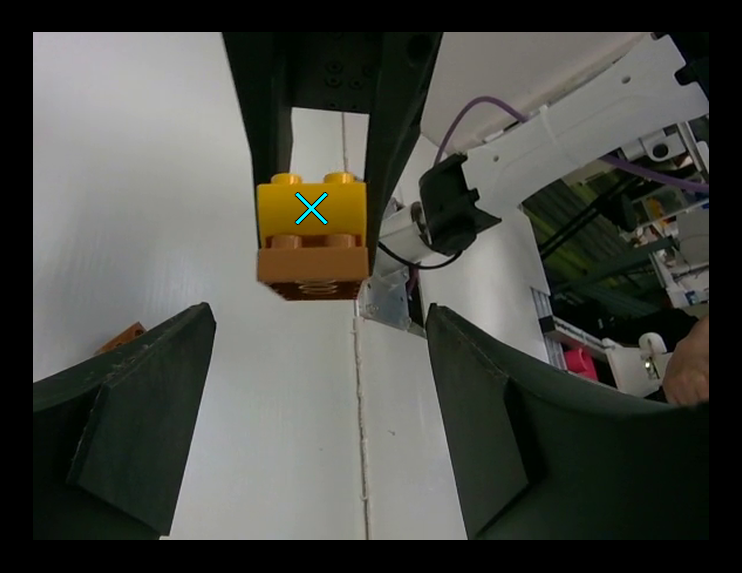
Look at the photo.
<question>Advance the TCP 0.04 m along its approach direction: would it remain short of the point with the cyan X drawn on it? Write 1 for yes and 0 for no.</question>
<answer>0</answer>
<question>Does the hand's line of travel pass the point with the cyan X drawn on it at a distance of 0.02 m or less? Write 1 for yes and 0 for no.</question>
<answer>0</answer>
